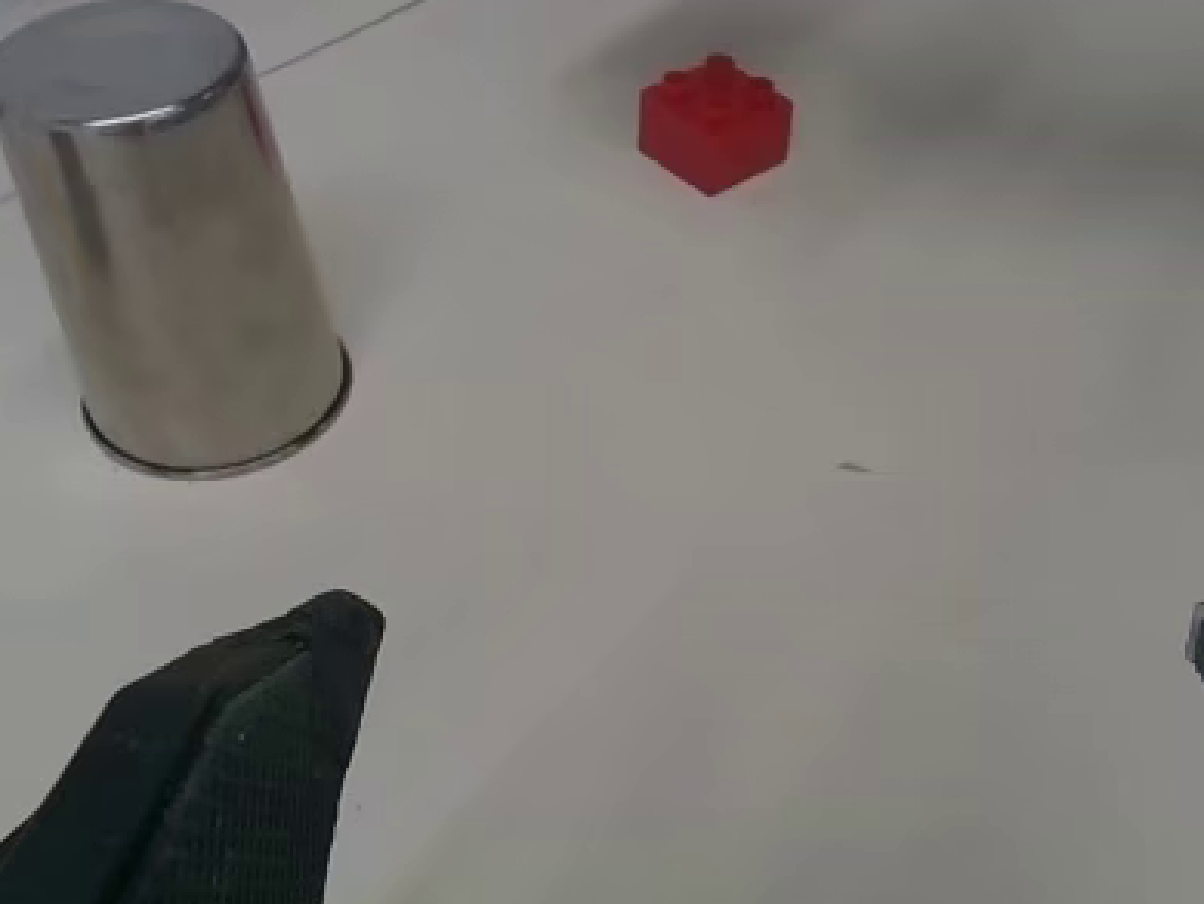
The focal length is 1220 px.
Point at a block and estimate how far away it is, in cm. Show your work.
Location: (714, 124)
Opposite edges: (647, 156), (780, 90)
Span in the image = √((780 − 647)² + (156 − 90)²) = 148 px
True span ≈ 4.2 cm
Distance from the camera = focal length × true span / span in the image = 1220 × 4.2 / 148 = 34.6 cm
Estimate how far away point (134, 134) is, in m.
0.22
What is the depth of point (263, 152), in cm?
24.4
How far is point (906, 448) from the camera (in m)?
0.28
